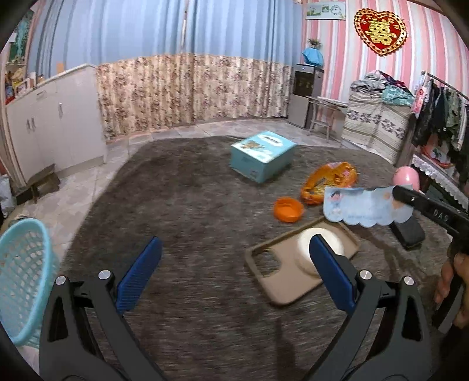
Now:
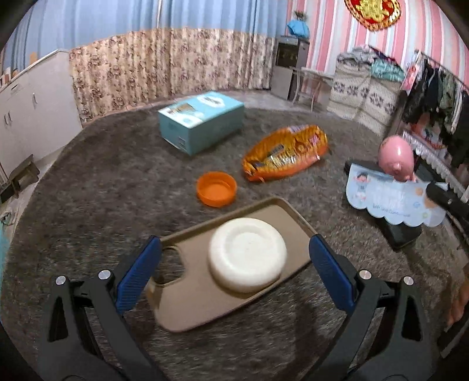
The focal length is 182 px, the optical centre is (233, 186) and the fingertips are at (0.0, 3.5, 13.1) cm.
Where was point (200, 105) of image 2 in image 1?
[264, 143]
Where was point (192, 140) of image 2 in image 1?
[265, 172]
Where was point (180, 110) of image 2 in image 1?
[251, 147]
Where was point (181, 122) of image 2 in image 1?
[257, 157]
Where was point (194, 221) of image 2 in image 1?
[279, 231]
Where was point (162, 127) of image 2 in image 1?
[234, 159]
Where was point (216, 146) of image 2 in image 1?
[277, 177]
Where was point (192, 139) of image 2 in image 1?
[265, 171]
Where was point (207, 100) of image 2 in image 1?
[267, 139]
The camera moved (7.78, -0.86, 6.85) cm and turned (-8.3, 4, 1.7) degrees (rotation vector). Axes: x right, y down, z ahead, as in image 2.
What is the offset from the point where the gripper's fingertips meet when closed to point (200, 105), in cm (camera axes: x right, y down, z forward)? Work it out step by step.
Same point in image 1: (264, 143)
Lens distortion: too large to triangulate
Depth by eye ≈ 23.6 cm
Right of the camera ≈ -4.7 cm
Down from the camera ≈ -11.5 cm
From the fingertips = (right, down, depth) - fingertips = (-4.7, -11.5, 23.6) - (0.0, 3.5, 13.1) = (-4.7, -15.0, 10.5) cm
If I closed now, would that point be between the fingertips? no
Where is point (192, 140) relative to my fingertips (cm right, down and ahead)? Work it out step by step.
Same point in image 1: (265, 172)
Lens distortion: small
With the camera's turn undone = (265, 172) rotated by (8.3, -4, -1.7) degrees = (252, 144)
Disparity in x = 252 - 192 = 60 px
Pixels from centre = 252 - 233 = 19 px
Depth = (focal length · move right - pixels from centre · move ahead) / disparity = (182 · 7.78 - 19 · 6.85) / 60 = (1415.96 - 130.15) / 60 = 1285.81 / 60 = 21.4 cm
Right of the camera ≈ -5.1 cm
Down from the camera ≈ -5.7 cm
From the fingertips = (right, down, depth) - fingertips = (-5.1, -5.7, 21.4) - (0.0, 3.5, 13.1) = (-5.1, -9.2, 8.3) cm
If I closed now, would that point be between the fingertips? no
